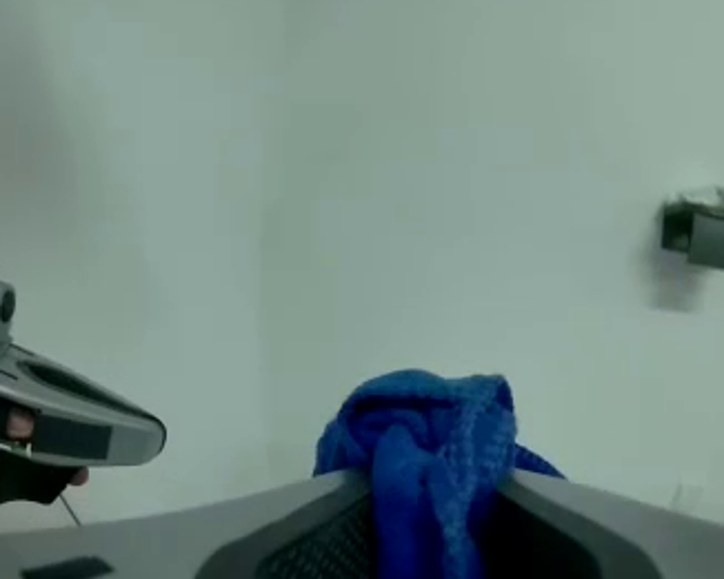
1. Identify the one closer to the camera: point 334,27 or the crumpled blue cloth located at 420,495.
the crumpled blue cloth located at 420,495
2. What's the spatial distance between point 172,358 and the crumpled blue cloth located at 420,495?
80 centimeters
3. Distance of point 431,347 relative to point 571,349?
34 centimeters
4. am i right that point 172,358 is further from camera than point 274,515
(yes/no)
yes
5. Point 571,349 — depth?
68 centimeters
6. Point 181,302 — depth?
75 centimeters
